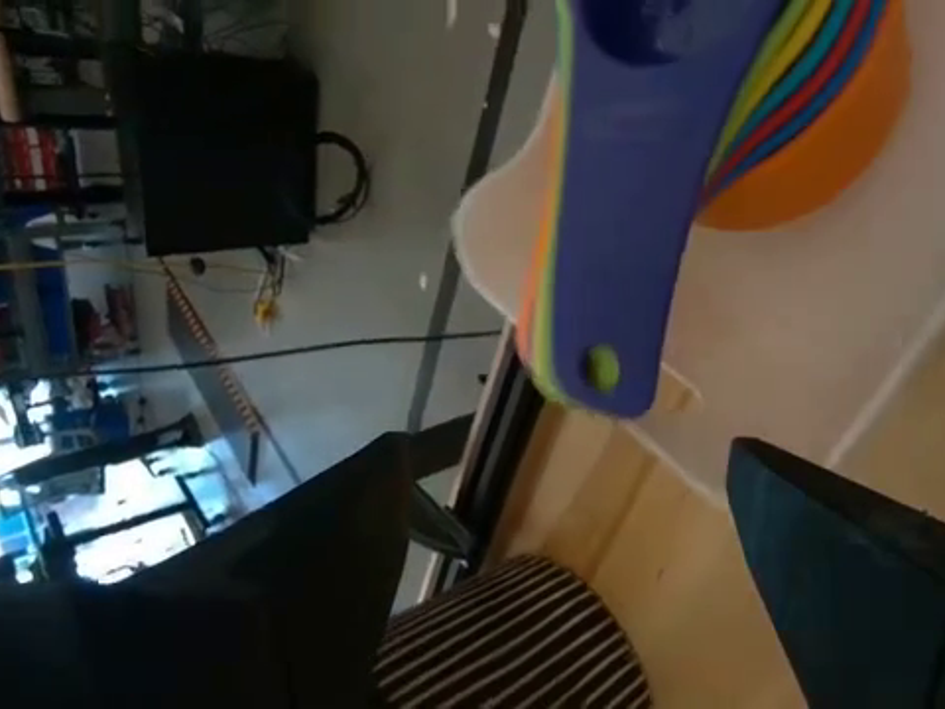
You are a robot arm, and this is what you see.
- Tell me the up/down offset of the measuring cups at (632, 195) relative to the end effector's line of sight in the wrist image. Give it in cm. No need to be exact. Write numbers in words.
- Up four centimetres.
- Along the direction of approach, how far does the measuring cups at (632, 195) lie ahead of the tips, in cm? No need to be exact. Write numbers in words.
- Four centimetres.
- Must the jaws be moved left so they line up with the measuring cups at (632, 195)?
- No.
